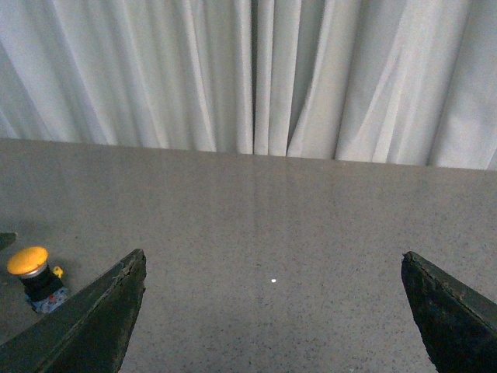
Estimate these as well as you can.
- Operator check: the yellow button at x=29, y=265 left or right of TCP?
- Left.
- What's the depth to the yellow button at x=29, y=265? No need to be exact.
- 32cm.
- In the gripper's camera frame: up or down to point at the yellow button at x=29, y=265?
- Down.
